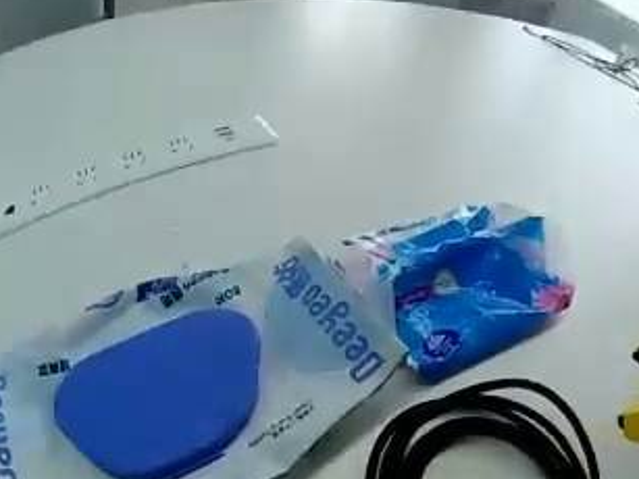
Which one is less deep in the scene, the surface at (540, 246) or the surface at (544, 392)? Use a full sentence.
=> Between the surface at (540, 246) and the surface at (544, 392), the one closer to the camera is the surface at (544, 392).
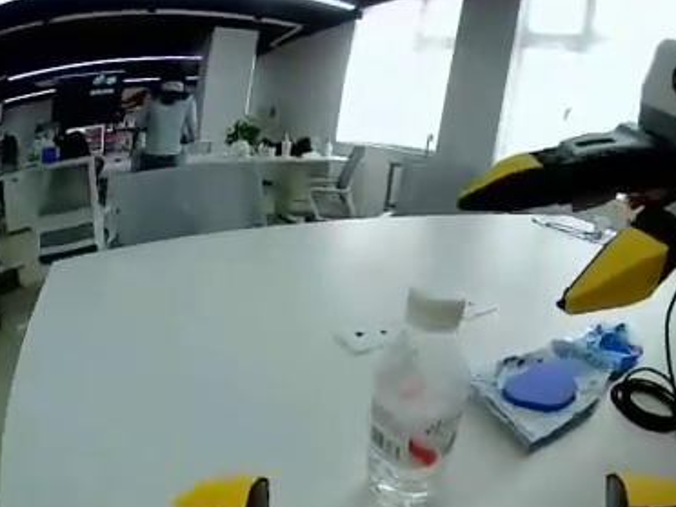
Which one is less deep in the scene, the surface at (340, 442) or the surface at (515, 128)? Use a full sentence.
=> Between the surface at (340, 442) and the surface at (515, 128), the one closer to the camera is the surface at (340, 442).
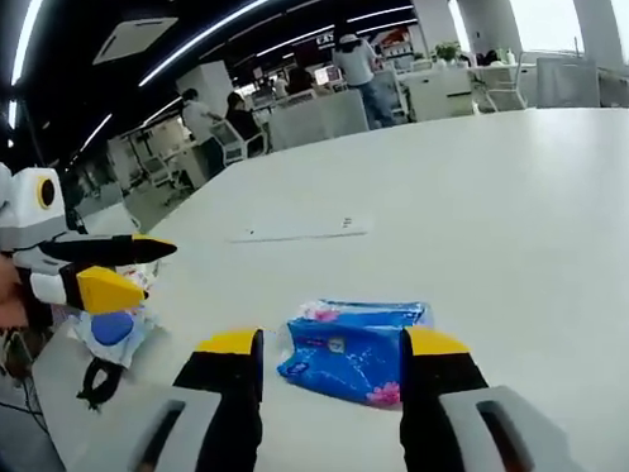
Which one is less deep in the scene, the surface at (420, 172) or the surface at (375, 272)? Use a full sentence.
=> Between the surface at (420, 172) and the surface at (375, 272), the one closer to the camera is the surface at (375, 272).
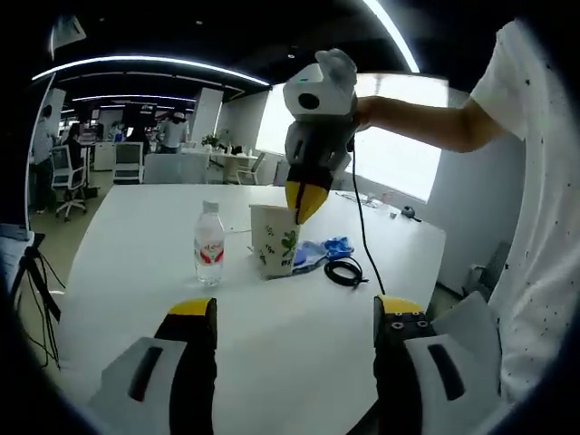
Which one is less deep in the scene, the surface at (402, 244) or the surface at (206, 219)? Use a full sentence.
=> Between the surface at (402, 244) and the surface at (206, 219), the one closer to the camera is the surface at (206, 219).
